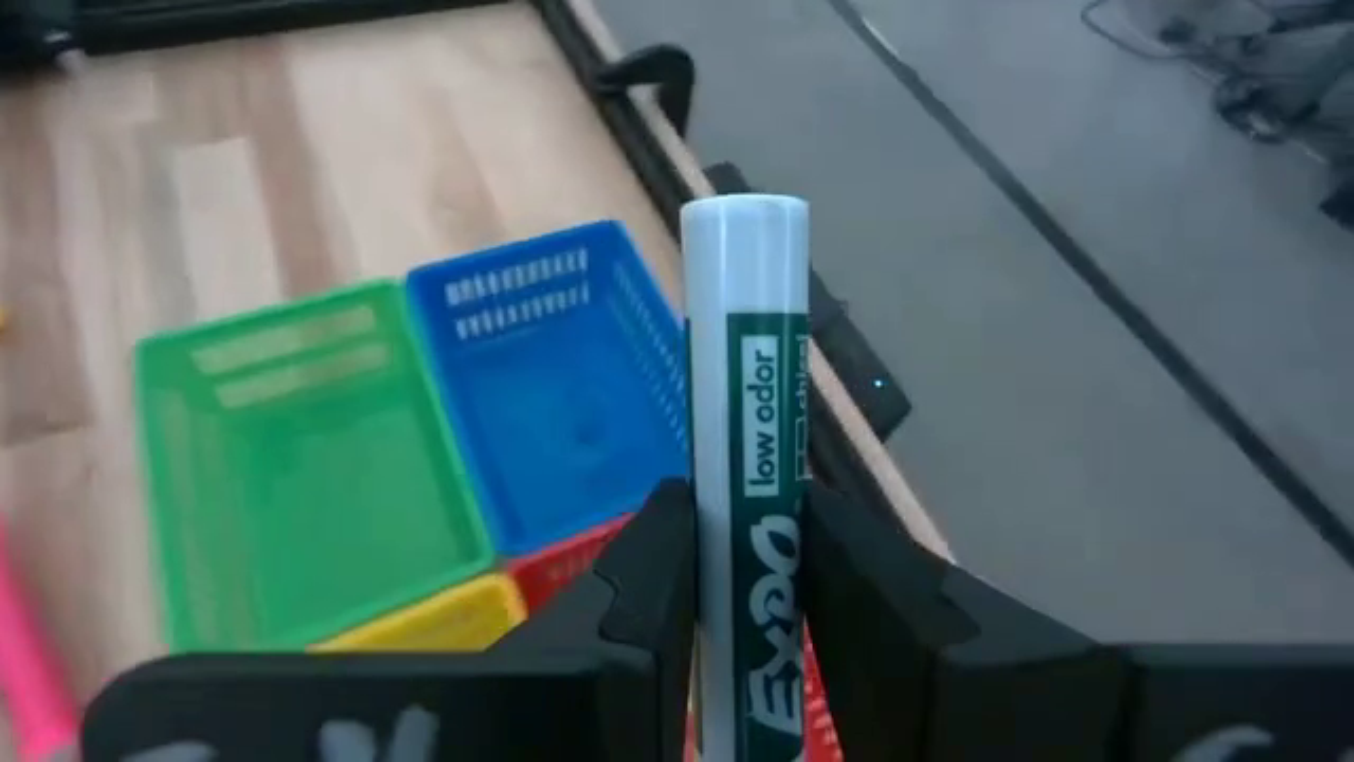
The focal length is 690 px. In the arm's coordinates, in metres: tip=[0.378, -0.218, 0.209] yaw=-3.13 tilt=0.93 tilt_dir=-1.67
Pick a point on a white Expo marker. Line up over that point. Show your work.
White Expo marker: at (745, 231)
Going straight down, the gripper lands at: (743, 500)
Offset right in the picture: about -0.008 m
Offset up in the picture: about 0.021 m
Picture right, in the arm's axes = (cos(yaw), sin(yaw)) = (cos(-3.13), sin(-3.13)) = (-1.000, -0.012)
Picture up, in the arm's axes = (-sin(yaw), cos(yaw)) = (0.012, -1.000)
Move = offset right * picture right + offset up * picture up = -0.008 * (-1.000, -0.012) + 0.021 * (0.012, -1.000) = (0.008, -0.021) m
Goal = tip + move = (0.378, -0.218) + (0.008, -0.021) = (0.386, -0.239) m
Distance to move = sqrt(0.008^2 + (-0.021)^2) = 0.022 m
Lined up already (within 0.02 m)? 0.022 >= 0.02, so no
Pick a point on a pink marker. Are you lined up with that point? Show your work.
Pink marker: at (45, 718)
Going straight down, the gripper lands at: (743, 500)
Offset right in the picture: about -0.215 m
Offset up in the picture: about -0.015 m
Picture right, in the arm's axes = (cos(yaw), sin(yaw)) = (cos(-3.13), sin(-3.13)) = (-1.000, -0.012)
Picture up, in the arm's axes = (-sin(yaw), cos(yaw)) = (0.012, -1.000)
Move = offset right * picture right + offset up * picture up = -0.215 * (-1.000, -0.012) + (-0.015) * (0.012, -1.000) = (0.215, 0.018) m
Goal = tip + move = (0.378, -0.218) + (0.215, 0.018) = (0.593, -0.200) m
Distance to move = sqrt(0.215^2 + 0.018^2) = 0.216 m
Lined up (within 0.02 m)? 0.216 >= 0.02, so no
